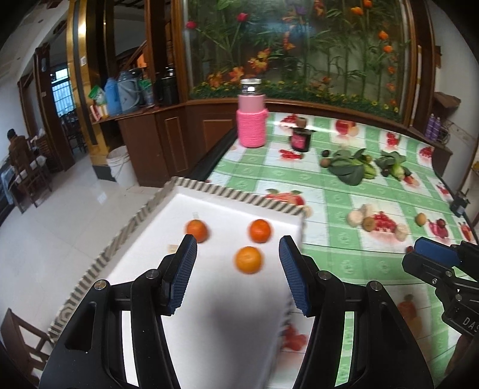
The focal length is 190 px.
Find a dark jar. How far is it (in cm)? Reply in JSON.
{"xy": [300, 141], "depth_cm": 45.6}
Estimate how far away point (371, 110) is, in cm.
100.9
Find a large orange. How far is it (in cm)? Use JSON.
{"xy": [248, 259], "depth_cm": 20.0}
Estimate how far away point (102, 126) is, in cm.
140.0
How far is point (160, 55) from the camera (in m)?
1.075
